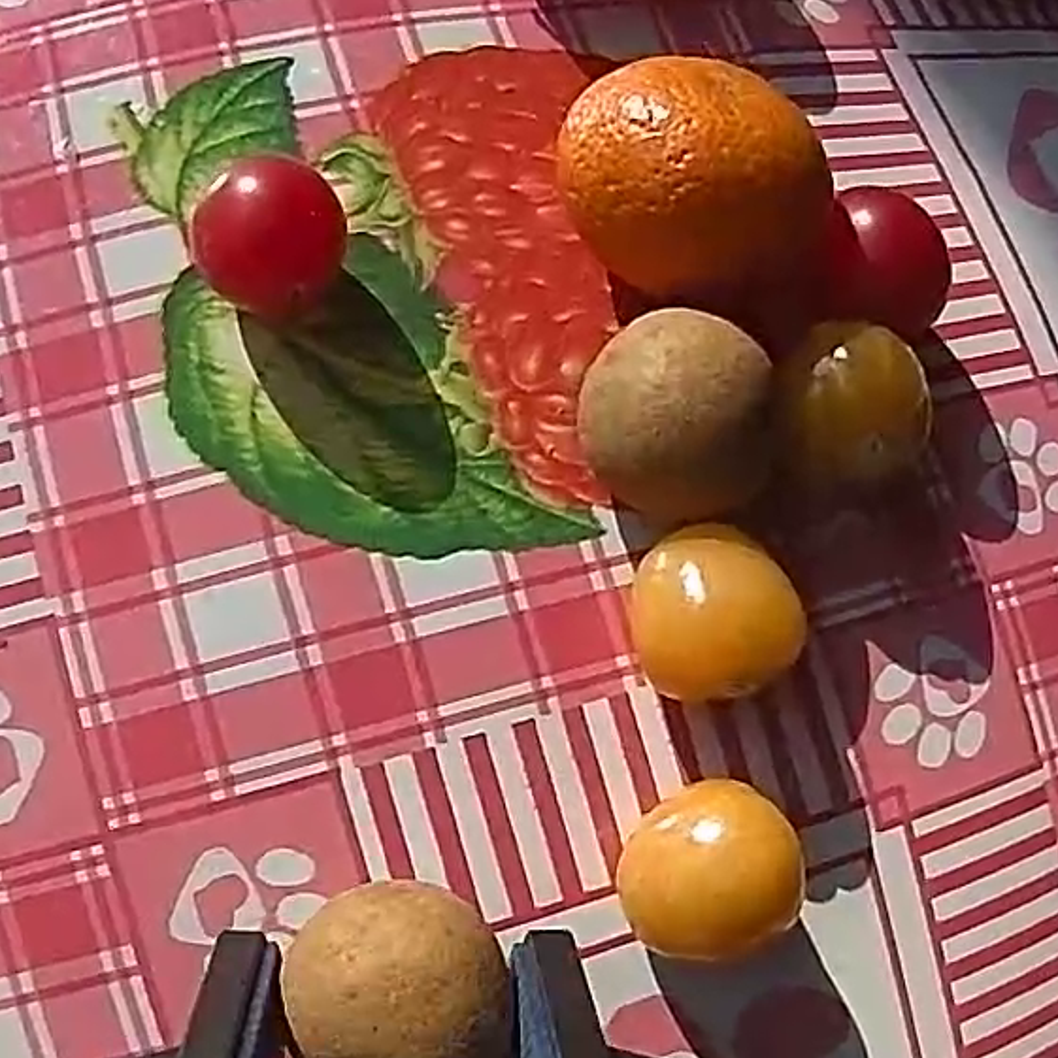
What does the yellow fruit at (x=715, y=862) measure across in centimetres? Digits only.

2.2

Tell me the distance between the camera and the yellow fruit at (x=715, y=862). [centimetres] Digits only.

12.8

